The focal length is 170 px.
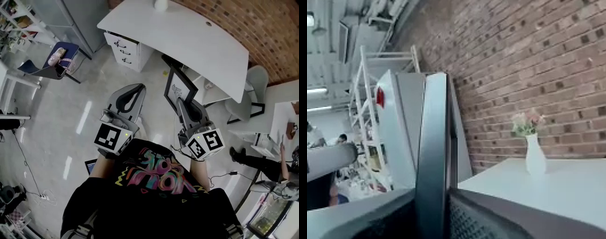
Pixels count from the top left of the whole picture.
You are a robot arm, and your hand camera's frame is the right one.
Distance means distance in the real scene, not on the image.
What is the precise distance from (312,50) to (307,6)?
1.381 meters

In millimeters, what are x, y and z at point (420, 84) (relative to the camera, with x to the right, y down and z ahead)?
(-275, -268, 1297)

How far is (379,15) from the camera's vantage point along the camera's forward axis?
192.5 cm

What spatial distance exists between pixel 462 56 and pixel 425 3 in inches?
36.63

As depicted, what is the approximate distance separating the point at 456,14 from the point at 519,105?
38.74 inches

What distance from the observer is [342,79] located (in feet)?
11.908

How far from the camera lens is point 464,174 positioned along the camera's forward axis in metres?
1.457

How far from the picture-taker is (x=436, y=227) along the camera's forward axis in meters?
0.090

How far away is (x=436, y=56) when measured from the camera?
1.736 m

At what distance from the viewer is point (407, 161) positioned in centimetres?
115.6

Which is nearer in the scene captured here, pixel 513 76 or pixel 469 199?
pixel 469 199

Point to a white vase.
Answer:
[532, 153]

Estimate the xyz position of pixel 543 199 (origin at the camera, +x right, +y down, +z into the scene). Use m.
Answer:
(0.330, 0.302, 0.605)

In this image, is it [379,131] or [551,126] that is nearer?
[551,126]

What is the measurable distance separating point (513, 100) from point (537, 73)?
246 millimetres

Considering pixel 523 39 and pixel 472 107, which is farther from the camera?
pixel 472 107

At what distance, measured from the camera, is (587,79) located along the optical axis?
2.572 feet

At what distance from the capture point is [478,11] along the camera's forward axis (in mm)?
1207
